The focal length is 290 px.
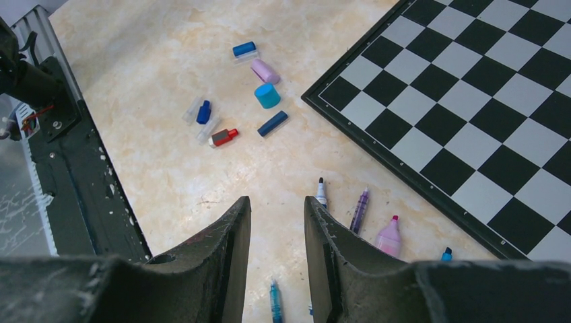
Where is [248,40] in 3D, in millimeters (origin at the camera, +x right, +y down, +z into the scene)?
(-57, -187, 439)

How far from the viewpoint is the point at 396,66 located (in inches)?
12.95

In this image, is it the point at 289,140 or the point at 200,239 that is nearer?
the point at 200,239

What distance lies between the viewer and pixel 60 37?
1.946 feet

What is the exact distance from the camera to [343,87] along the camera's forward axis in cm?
34.0

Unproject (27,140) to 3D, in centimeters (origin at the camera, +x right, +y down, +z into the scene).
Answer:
(-44.9, -4.0, 50.1)

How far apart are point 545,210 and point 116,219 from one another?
0.476 metres

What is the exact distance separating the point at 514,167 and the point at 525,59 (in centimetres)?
11.8

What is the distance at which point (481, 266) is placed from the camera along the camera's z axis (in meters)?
0.035

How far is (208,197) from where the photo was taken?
367mm

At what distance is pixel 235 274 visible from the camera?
0.312 feet

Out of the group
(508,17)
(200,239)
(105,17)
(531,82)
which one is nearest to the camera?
(200,239)

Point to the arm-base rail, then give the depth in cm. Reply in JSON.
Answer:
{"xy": [74, 175], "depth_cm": 44.4}

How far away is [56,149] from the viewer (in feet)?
1.552

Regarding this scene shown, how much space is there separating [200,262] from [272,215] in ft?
0.876

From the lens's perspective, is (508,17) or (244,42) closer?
(508,17)

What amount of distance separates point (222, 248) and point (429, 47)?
33.9 cm

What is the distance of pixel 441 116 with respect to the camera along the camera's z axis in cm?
29.6
